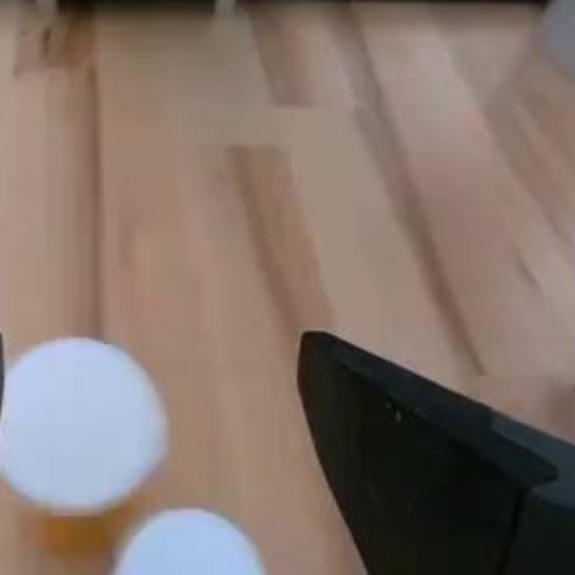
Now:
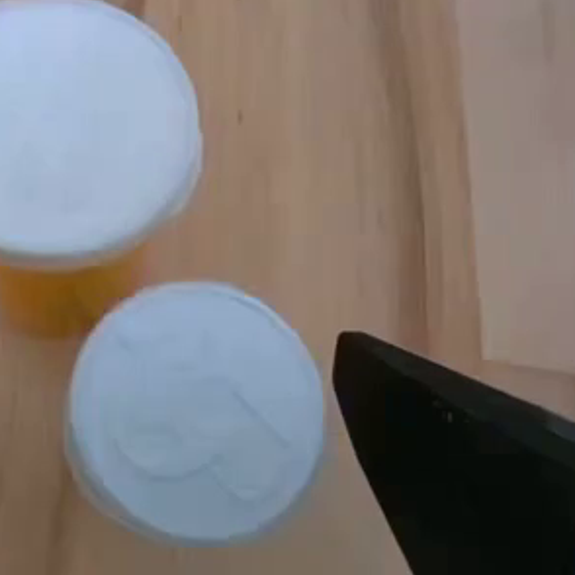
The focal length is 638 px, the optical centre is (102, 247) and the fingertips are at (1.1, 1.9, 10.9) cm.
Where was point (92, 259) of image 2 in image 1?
[109, 506]
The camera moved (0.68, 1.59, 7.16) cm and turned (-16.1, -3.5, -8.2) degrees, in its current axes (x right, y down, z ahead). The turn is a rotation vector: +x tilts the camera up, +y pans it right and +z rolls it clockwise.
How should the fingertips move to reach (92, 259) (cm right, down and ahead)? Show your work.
Same point in image 1: (109, 506)
Lens distortion: small
With the camera's turn undone = (109, 506) rotated by (16.1, 3.5, 8.2) degrees = (124, 316)
Parallax in y = 316 − 259 = 57 px
Pixels from centre = 316 − 247 = 69 px
Depth = (focal length × move down − pixels from centre × move ahead) ÷ parallax = (638 × 1.59 − 69 × 7.16) ÷ 57 = (1014.42 − 494.04) ÷ 57 = 520.38 ÷ 57 = 9.1 cm
Right of the camera = (x − centre x) × depth ÷ focal length = (92 − 102) × 9.1 ÷ 638 = -0.1 cm
Down from the camera = (y − centre y) × depth ÷ focal length = (259 − 247) × 9.1 ÷ 638 = 0.2 cm
From the fingertips = (right, down, depth) − fingertips = (-0.1, 0.2, 9.1) − (1.1, 1.9, 10.9) = (-1.2, -1.7, -1.8) cm
Would the fingertips close on that exact spot? no
